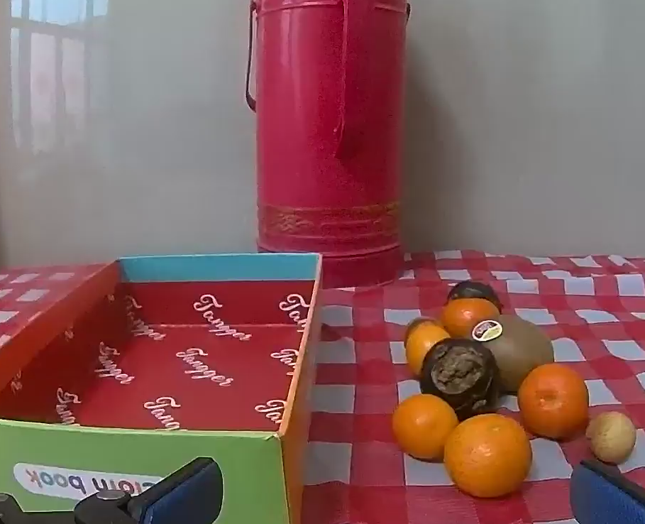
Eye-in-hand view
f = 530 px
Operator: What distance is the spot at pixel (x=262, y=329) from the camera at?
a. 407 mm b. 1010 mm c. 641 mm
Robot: a
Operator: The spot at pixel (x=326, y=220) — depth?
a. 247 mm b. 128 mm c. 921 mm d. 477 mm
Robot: d
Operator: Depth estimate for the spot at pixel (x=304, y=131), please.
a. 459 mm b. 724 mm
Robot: a
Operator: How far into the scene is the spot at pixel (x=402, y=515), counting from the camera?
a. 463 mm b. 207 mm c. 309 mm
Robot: b
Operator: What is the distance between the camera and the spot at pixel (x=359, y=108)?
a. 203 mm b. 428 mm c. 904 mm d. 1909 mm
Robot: b
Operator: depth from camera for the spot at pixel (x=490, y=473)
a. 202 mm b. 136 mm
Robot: a
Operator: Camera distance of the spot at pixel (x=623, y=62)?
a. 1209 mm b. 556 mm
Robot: b
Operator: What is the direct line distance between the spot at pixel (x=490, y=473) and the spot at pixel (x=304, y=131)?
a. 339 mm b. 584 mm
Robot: a
